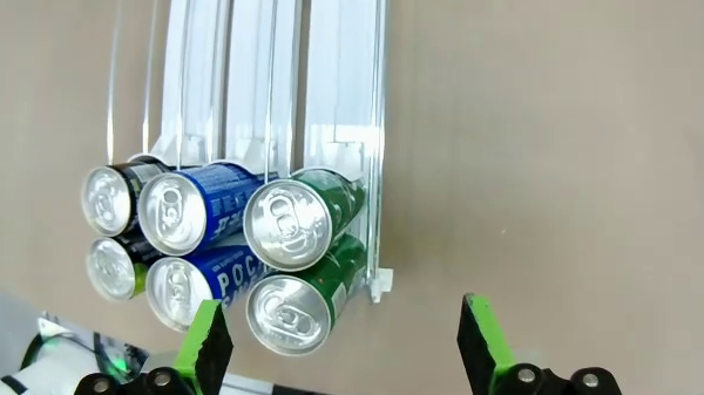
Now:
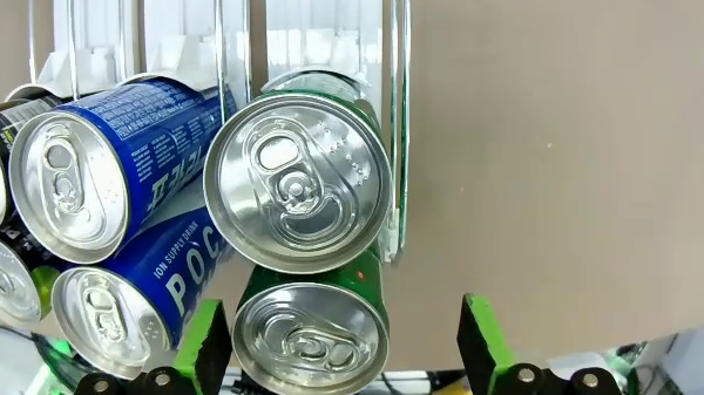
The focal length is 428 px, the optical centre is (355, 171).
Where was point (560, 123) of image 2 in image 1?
[513, 214]
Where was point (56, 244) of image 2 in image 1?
[159, 244]
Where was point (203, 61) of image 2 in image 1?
[262, 156]
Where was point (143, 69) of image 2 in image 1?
[223, 156]
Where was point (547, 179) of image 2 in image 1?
[503, 257]
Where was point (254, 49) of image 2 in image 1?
[295, 151]
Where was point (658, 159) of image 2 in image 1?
[608, 245]
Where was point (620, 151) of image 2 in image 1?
[568, 237]
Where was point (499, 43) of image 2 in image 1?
[464, 154]
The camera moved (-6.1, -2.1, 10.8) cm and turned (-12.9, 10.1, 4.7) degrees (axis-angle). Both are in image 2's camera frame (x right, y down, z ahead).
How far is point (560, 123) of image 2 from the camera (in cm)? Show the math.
Same point in image 1: (513, 214)
Lens distortion: too large to triangulate
Estimated depth ≈ 25.1 cm
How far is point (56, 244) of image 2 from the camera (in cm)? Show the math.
Same point in image 1: (159, 244)
Lens distortion: too large to triangulate
Estimated depth ≈ 11.8 cm
